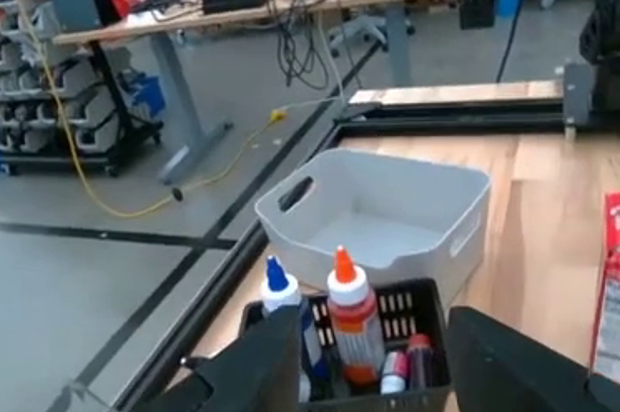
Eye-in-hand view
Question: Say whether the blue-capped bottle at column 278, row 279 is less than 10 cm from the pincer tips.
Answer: Nope

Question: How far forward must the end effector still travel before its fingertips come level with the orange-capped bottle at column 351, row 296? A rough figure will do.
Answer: Around 0.24 m

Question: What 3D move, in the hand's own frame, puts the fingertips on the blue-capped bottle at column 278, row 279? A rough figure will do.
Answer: 0.05 m left, 0.10 m down, 0.25 m forward

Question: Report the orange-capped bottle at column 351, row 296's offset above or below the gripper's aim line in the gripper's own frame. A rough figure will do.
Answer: 0.11 m down

